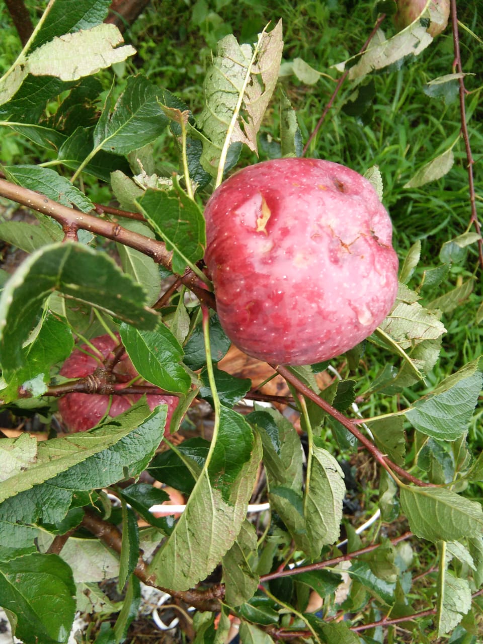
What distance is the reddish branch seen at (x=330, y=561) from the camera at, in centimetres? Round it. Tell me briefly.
Its depth is about 41 cm.

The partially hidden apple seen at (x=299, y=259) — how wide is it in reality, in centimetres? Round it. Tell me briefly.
My estimate is 8 cm.

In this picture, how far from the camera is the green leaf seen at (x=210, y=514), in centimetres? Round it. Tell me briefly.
The green leaf seen at (x=210, y=514) sits about 30 cm away.

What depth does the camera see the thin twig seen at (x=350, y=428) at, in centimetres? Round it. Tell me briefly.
Estimated at 33 cm.

